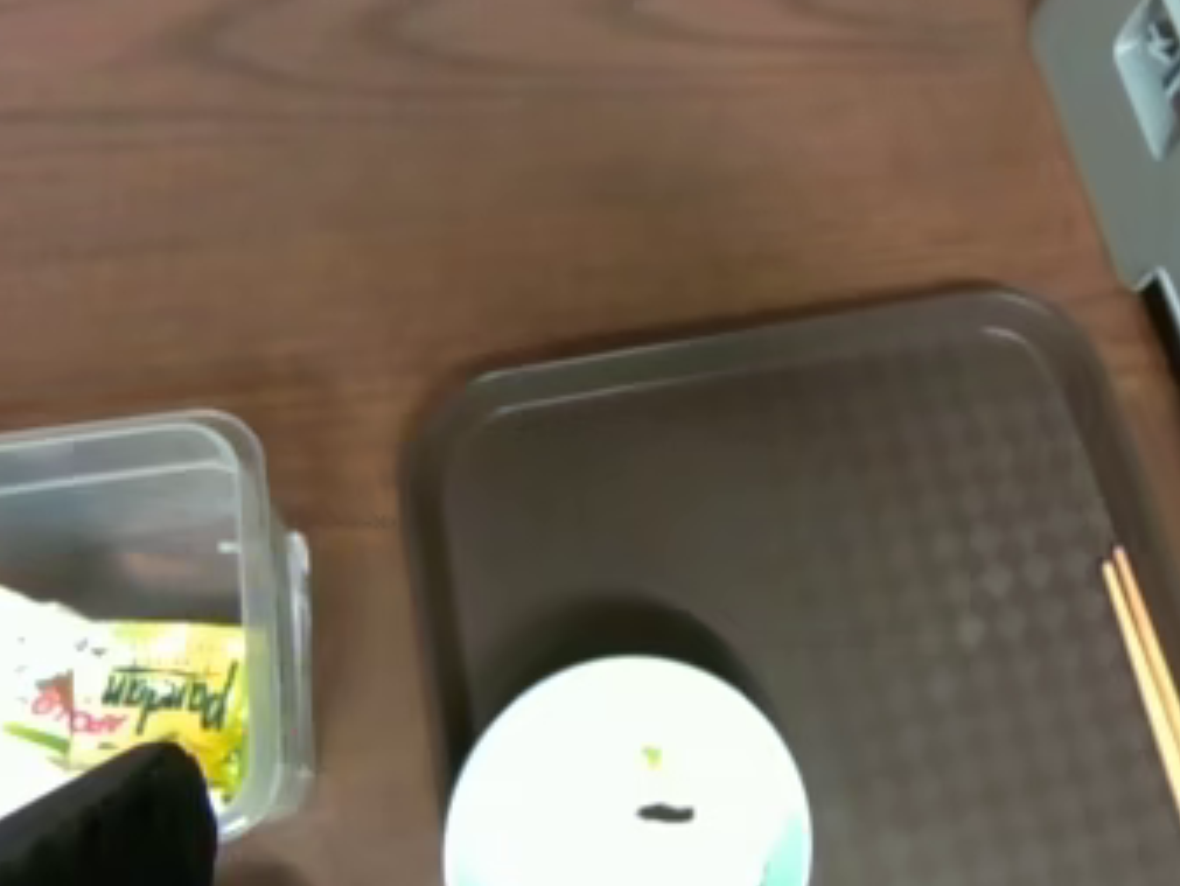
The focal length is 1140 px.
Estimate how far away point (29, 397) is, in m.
0.45
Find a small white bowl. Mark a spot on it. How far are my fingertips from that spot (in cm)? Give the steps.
Where the fingertips would meet: at (744, 803), depth ≈ 9.5 cm
Small white bowl: at (611, 702), depth ≈ 40.5 cm
Ahead = object depth - fingertip depth = 40.5 - 9.5 = 31.0 cm
Right of the fingertips ≈ -5.1 cm
Down from the fingertips ≈ 7.3 cm
Distance = √(ahead² + right² + down²) = √(31.0² + (-5.1)² + 7.3²) = 32.3 cm
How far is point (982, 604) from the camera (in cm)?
46.5
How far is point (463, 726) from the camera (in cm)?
42.5
